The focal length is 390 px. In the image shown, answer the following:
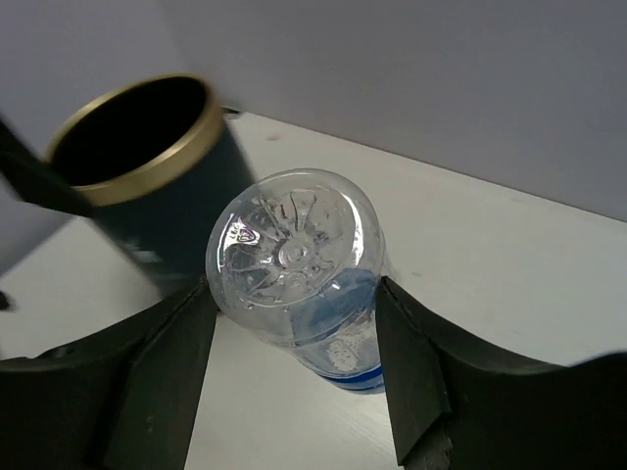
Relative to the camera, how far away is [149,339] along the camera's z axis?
87 mm

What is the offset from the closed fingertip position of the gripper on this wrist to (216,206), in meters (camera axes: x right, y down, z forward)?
(-0.113, -0.059, 0.320)

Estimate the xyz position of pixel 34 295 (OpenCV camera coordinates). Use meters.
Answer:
(-0.529, 0.103, 0.719)

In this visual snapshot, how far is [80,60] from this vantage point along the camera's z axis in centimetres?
77.5

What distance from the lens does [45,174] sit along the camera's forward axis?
11.40 inches

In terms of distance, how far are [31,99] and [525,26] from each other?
2.789 feet

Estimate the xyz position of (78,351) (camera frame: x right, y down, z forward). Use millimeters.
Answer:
(-47, 22, 76)

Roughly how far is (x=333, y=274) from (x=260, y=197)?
0.04 m

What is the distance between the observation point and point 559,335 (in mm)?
461

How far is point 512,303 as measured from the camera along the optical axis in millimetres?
499

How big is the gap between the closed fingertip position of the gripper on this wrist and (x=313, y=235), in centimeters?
2.0

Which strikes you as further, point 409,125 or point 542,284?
point 409,125

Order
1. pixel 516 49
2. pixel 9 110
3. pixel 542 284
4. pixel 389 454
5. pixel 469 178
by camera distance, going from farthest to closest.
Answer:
pixel 9 110 → pixel 469 178 → pixel 542 284 → pixel 516 49 → pixel 389 454

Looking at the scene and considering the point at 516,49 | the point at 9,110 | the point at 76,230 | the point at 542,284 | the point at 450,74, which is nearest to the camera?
the point at 516,49

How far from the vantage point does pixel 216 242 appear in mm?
151

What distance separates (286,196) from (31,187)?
0.25 m

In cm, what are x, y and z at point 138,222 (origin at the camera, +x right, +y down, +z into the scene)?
(-19.9, -2.1, 43.4)

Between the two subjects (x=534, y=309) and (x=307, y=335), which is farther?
(x=534, y=309)

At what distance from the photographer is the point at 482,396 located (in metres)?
0.06

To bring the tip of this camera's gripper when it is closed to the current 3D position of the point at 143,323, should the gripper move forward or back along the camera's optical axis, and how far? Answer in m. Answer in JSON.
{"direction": "back", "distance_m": 0.055}

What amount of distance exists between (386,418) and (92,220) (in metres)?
0.42

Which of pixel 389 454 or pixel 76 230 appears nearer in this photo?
pixel 389 454

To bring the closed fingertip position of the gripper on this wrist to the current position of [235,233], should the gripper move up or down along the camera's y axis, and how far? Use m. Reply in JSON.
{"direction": "up", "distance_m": 0.019}

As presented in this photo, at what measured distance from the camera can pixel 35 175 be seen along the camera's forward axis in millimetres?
286

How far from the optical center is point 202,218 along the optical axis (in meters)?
0.47

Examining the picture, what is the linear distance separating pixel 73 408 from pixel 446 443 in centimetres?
6.4

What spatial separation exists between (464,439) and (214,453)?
486 millimetres
